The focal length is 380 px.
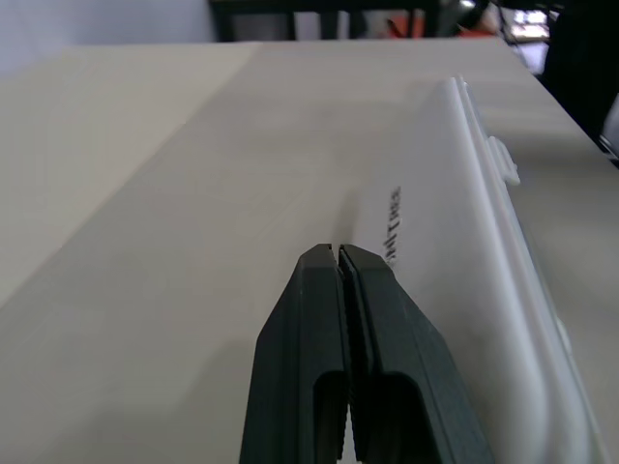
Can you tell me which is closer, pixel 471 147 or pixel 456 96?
pixel 471 147

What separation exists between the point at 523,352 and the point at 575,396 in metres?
0.01

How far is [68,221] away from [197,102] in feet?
0.75

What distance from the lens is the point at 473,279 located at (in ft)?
0.30

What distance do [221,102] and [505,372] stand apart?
43.0 cm

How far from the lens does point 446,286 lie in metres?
0.10

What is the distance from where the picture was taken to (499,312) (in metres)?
0.08

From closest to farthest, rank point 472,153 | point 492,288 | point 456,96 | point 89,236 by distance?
point 492,288 → point 472,153 → point 456,96 → point 89,236

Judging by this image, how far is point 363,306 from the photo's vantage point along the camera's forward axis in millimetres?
70

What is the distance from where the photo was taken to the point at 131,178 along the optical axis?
1.032ft

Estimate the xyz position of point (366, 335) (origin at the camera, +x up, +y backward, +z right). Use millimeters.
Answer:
(-18, -66, 10)

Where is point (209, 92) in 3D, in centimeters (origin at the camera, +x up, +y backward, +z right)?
(17.6, -47.2, -12.3)

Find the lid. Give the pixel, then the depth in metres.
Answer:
(455,243), 0.105 metres

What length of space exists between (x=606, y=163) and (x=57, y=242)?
411mm

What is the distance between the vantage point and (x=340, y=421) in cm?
6.5

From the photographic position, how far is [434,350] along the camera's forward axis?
0.213 feet

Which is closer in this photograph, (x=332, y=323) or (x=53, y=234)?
(x=332, y=323)

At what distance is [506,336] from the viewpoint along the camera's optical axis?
7.7 centimetres
